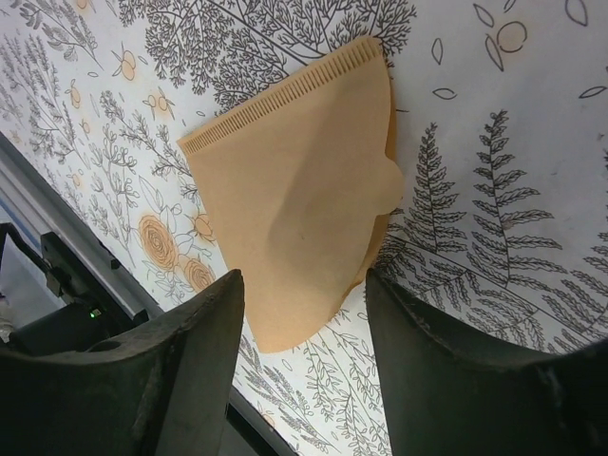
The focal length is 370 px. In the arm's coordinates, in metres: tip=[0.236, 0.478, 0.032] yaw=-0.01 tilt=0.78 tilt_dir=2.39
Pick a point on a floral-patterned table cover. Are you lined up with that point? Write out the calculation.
Floral-patterned table cover: pixel (497, 237)
Where the gripper would land if it went straight down: (320, 269)
Gap right in the image ≈ 0.064 m
Gap up in the image ≈ 0.027 m
Image right, in the arm's axes = (cos(yaw), sin(yaw)) = (cos(-0.01), sin(-0.01)) = (1.000, -0.010)
Image up, in the arm's axes = (-sin(yaw), cos(yaw)) = (0.010, 1.000)
Move = gap right × image right + gap up × image up = 0.064 × (1.000, -0.010) + 0.027 × (0.010, 1.000) = (0.064, 0.026) m
New position = tip + move = (0.236, 0.478) + (0.064, 0.026) = (0.300, 0.504) m
Distance to move = √(0.064² + 0.026²) = 0.069 m
Lined up (within 0.02 m)? 0.069 ≥ 0.02, so no
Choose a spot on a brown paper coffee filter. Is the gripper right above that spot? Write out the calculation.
Brown paper coffee filter: pixel (296, 178)
Where the gripper would land if it went straight down: (320, 269)
Gap right in the image ≈ -0.010 m
Gap up in the image ≈ 0.038 m
Image right, in the arm's axes = (cos(yaw), sin(yaw)) = (cos(-0.01), sin(-0.01)) = (1.000, -0.010)
Image up, in the arm's axes = (-sin(yaw), cos(yaw)) = (0.010, 1.000)
Move = gap right × image right + gap up × image up = -0.010 × (1.000, -0.010) + 0.038 × (0.010, 1.000) = (-0.010, 0.038) m
New position = tip + move = (0.236, 0.478) + (-0.010, 0.038) = (0.226, 0.516) m
Distance to move = √((-0.010)² + 0.038²) = 0.039 m
Lined up (within 0.02 m)? 0.039 ≥ 0.02, so no
